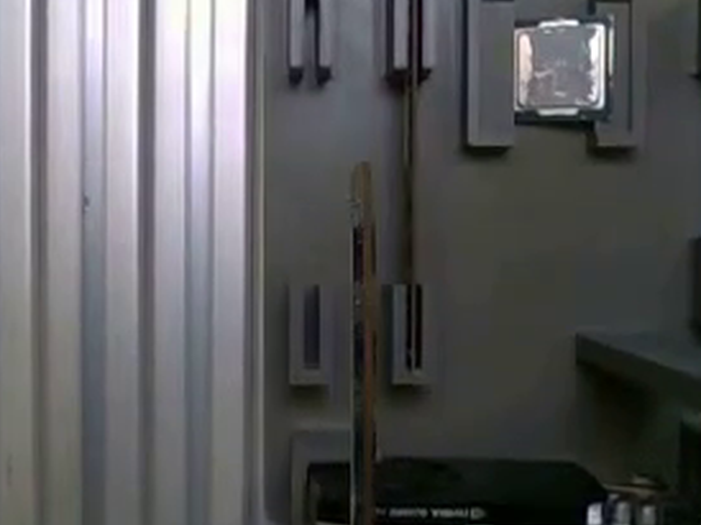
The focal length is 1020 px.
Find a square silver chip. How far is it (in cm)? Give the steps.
Position in the image: (564, 55)
Edge pixels: (562, 19), (562, 119)
Span in pixels = 119 − 19 = 100 px
Actual span ≈ 3.5 cm
Distance = focal length × actual span / span in pixels = 1020 × 3.5 / 100 = 35.7 cm
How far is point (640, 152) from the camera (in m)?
0.373
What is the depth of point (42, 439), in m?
0.376
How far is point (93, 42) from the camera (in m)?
0.368
